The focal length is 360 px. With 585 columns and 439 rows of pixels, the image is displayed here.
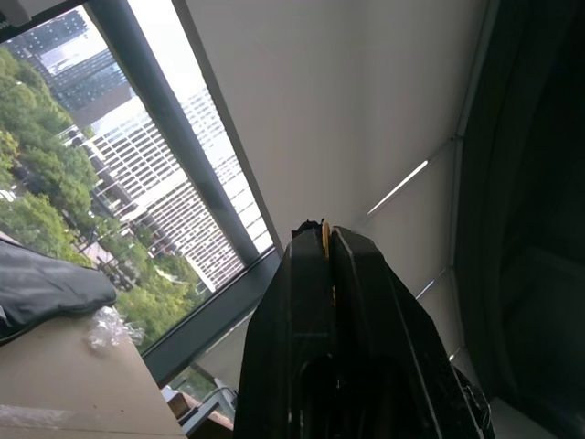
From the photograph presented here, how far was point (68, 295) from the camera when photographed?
0.683 meters

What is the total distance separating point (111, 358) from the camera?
722 mm

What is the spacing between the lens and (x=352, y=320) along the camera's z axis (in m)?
0.065

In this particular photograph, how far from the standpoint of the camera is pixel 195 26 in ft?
3.195

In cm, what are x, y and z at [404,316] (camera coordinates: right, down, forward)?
(2.0, 1.7, 6.5)

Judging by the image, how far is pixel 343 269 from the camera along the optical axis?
0.076 m

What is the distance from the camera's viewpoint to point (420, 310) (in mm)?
67

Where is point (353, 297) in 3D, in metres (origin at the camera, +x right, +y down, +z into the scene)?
(0.012, 0.014, 0.067)

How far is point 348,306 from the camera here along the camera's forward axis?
2.67 inches

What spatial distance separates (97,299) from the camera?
77.7 cm

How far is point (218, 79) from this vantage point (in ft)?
3.593

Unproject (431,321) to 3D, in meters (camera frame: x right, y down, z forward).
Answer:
(0.026, 0.018, 0.066)
